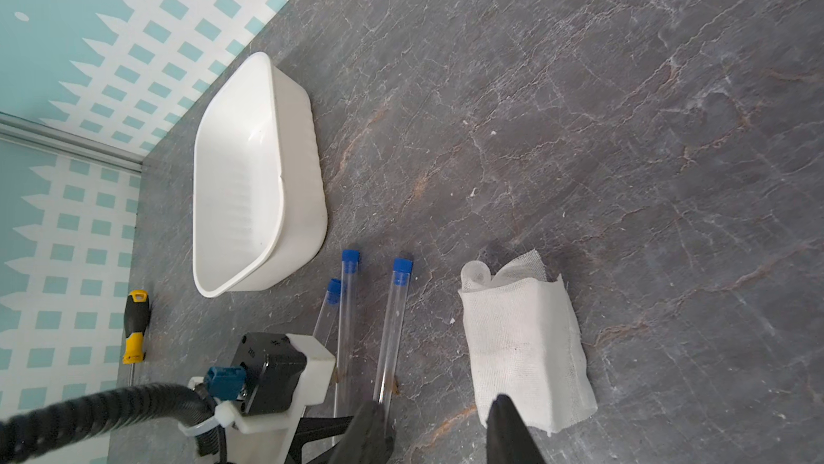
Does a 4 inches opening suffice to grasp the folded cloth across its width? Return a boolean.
true
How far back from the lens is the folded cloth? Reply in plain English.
In camera coordinates, the folded cloth has a depth of 8.0 inches.
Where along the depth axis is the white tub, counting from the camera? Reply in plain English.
The scene depth at the white tub is 14.2 inches.
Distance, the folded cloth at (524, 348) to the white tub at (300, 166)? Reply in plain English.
The straight-line distance between the folded cloth and the white tub is 10.7 inches.
